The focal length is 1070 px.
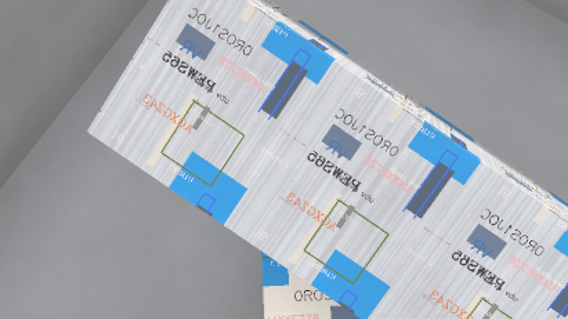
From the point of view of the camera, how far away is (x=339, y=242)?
0.40 meters

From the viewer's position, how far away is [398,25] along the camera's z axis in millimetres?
530

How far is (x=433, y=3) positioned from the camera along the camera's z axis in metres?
0.53

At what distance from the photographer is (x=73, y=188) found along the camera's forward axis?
500 millimetres

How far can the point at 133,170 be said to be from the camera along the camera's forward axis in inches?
19.81

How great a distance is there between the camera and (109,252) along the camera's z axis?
19.27 inches

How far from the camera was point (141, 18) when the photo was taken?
0.53 meters
